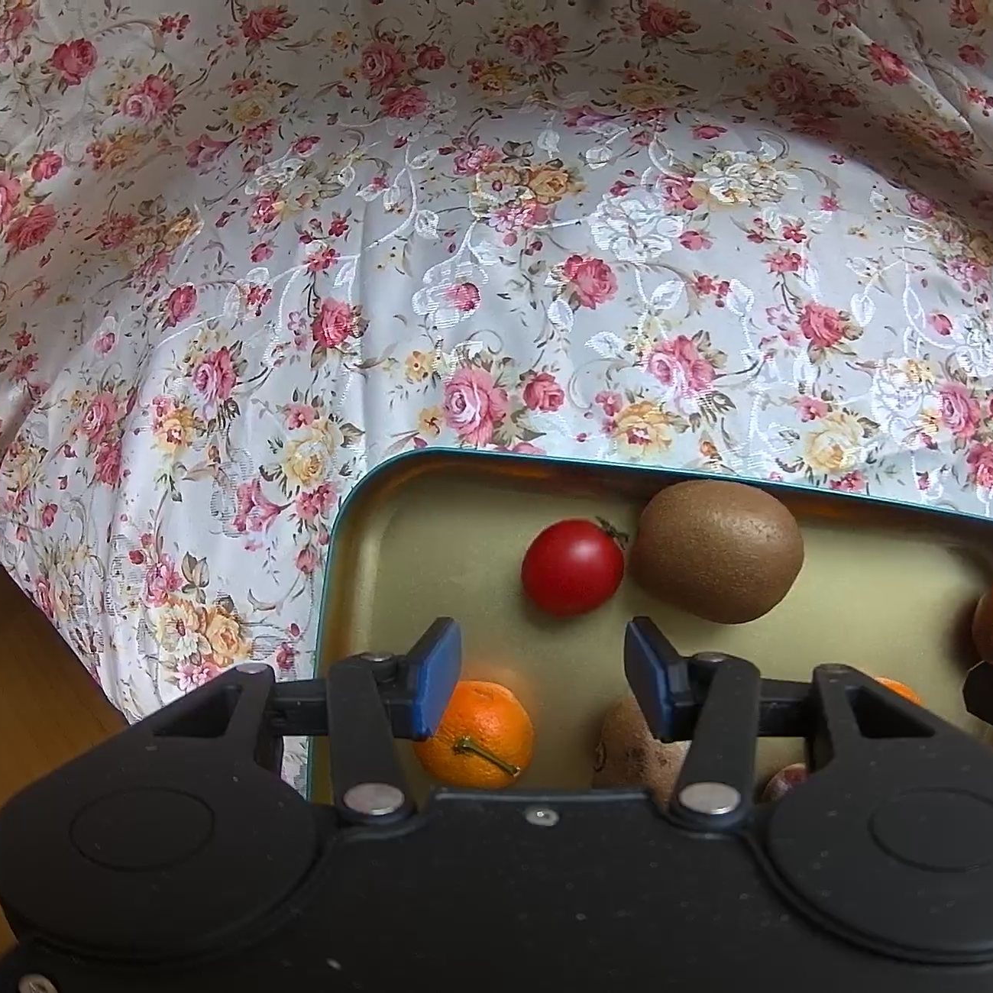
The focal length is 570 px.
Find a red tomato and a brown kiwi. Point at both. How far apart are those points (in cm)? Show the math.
Red tomato: at (575, 560), depth ≈ 19.3 cm
Brown kiwi: at (715, 549), depth ≈ 17.6 cm
Difference across the image ≈ 4.4 cm
Depth difference = 19.3 - 17.6 = 1.7 cm
Distance = sqrt(difference across the image^2 + depth difference^2) = sqrt(4.4^2 + 1.7^2) = 4.7 cm
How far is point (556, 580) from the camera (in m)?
0.194
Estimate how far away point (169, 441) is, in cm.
23.6
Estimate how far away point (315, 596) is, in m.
0.224
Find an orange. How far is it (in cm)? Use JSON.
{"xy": [482, 746], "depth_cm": 18.3}
